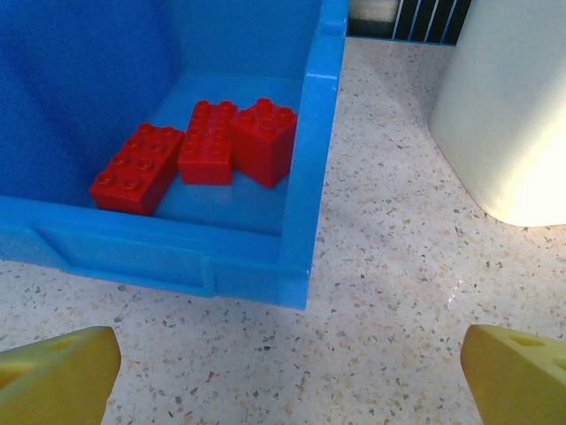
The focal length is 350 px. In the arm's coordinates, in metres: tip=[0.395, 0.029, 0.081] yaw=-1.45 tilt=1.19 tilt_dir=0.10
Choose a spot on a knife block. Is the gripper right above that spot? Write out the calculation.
Knife block: pixel (513, 115)
Going straight down, the gripper lands at: (283, 409)
Error right in the image ~ 0.123 m
Error up in the image ~ 0.126 m
Image right, in the arm's axes = (cos(yaw), sin(yaw)) = (cos(-1.45), sin(-1.45)) = (0.121, -0.993)
Image up, in the arm's axes = (-sin(yaw), cos(yaw)) = (0.993, 0.121)
Move = error right * image right + error up * image up = 0.123 * (0.121, -0.993) + 0.126 * (0.993, 0.121) = (0.140, -0.107) m
Goal = tip + move = (0.395, 0.029) + (0.140, -0.107) = (0.535, -0.078) m
Distance to move = sqrt(0.140**2 + (-0.107)**2) = 0.176 m
Lined up (within 0.02 m)? 0.176 >= 0.02, so no
